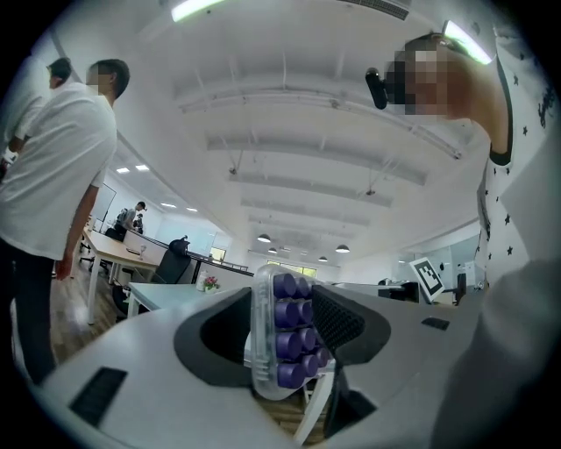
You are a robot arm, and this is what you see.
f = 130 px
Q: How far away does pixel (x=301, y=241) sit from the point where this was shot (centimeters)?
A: 657.3 cm.
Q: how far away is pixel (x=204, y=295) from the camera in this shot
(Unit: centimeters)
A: 92.4 cm.
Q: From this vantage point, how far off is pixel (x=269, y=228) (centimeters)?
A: 673.9 cm.
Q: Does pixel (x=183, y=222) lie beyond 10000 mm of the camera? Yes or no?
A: No.
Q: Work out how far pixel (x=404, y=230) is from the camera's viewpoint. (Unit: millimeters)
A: 3037 mm.
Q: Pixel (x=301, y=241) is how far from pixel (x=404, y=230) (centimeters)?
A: 442.5 cm.
